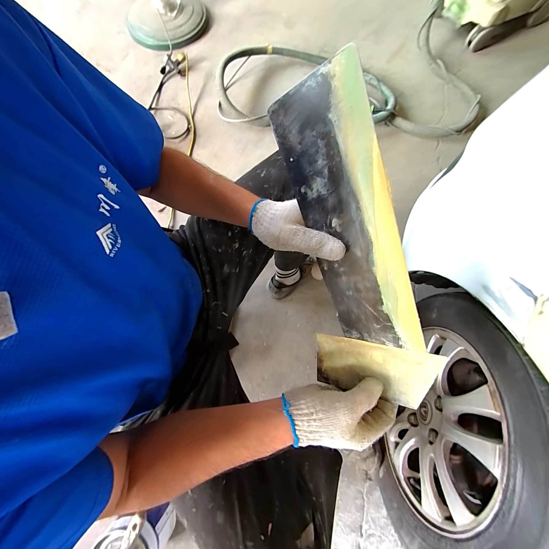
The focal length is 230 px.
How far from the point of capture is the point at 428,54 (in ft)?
3.611

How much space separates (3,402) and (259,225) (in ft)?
0.809

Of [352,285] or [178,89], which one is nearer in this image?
[352,285]

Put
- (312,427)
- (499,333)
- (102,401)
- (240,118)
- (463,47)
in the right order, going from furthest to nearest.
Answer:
(463,47) → (240,118) → (499,333) → (312,427) → (102,401)

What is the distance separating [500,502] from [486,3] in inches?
70.59

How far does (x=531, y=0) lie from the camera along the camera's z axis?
1.078 m

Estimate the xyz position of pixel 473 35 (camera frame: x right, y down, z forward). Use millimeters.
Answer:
(937, -1126, 1087)

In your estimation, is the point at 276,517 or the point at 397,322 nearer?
the point at 397,322

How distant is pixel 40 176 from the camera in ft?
0.554

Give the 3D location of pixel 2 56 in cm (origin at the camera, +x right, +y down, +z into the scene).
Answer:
(-17.4, -14.0, 14.8)

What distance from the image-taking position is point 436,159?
3.371 ft

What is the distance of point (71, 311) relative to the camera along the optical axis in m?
0.181

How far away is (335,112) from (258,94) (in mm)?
1167

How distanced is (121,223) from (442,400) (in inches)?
25.23

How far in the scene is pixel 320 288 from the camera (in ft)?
2.761

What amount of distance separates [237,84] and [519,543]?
1602 mm

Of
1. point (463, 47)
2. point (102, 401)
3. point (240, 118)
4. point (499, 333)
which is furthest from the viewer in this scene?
point (463, 47)

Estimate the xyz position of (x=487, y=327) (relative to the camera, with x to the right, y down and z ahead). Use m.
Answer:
(0.375, 0.093, 0.407)

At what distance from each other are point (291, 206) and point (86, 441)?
0.997 ft

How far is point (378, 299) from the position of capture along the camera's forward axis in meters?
0.249

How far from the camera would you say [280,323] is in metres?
0.807

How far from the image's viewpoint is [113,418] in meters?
0.247

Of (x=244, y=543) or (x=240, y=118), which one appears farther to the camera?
(x=240, y=118)
